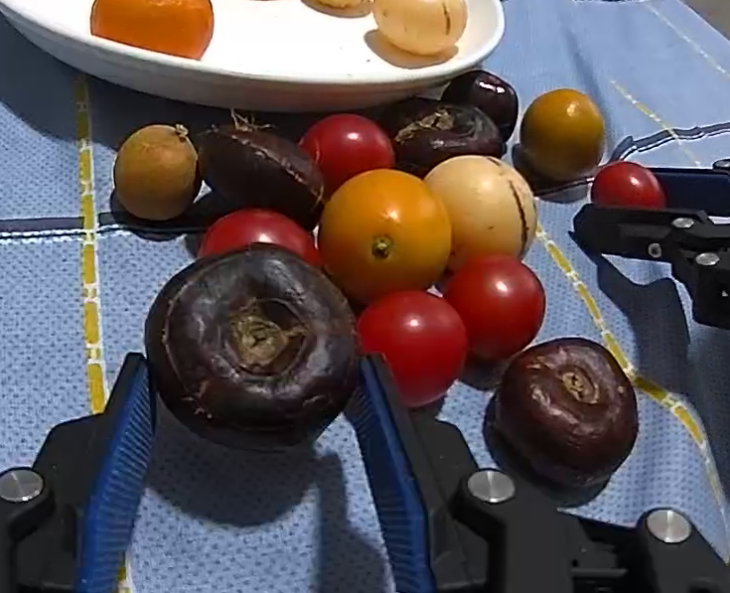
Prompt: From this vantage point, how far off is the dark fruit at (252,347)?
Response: 11 centimeters

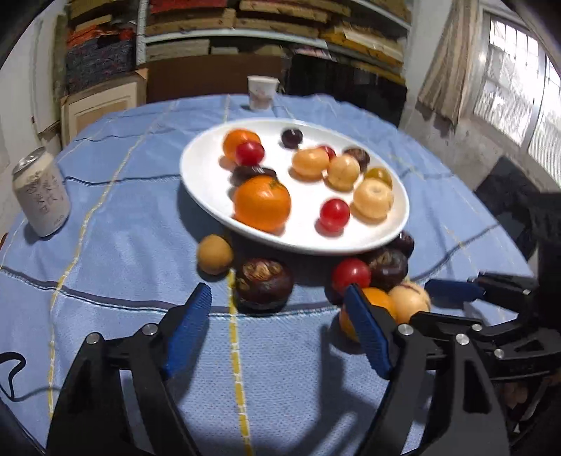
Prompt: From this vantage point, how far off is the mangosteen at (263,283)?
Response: 13 centimeters

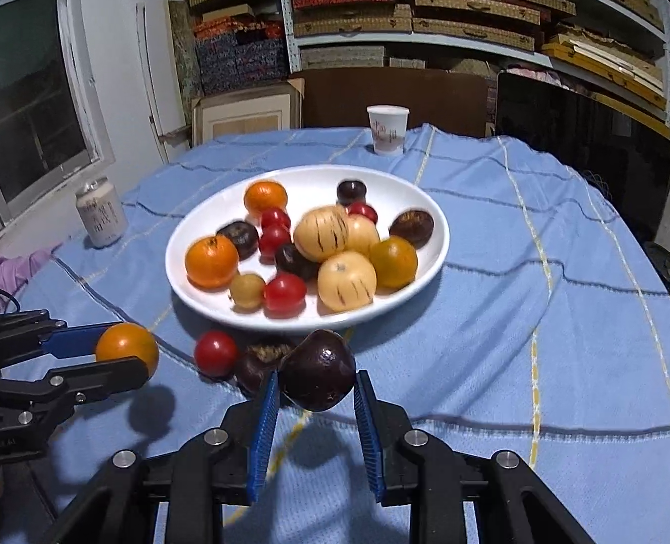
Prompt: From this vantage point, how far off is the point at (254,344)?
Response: 19 centimeters

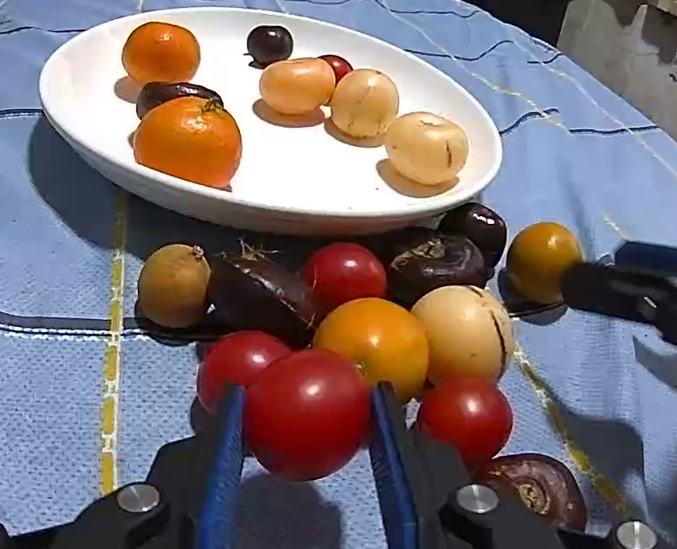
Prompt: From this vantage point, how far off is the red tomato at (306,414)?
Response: 11 centimeters

